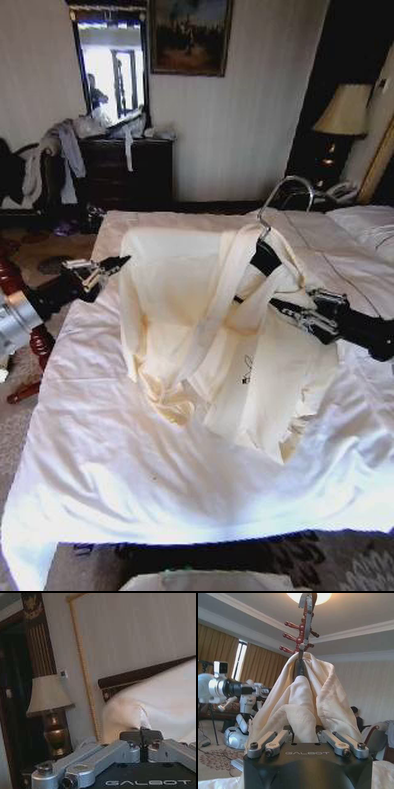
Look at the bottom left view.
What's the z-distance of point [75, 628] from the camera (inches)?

That's 110.0 in.

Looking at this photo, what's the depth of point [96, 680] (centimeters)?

272.0 cm or so.

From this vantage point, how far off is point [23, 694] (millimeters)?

I'd say 3914 mm.

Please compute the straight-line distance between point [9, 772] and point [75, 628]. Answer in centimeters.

205.9 cm

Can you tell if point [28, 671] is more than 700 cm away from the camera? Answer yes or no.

no

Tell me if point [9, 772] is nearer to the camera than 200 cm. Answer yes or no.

no

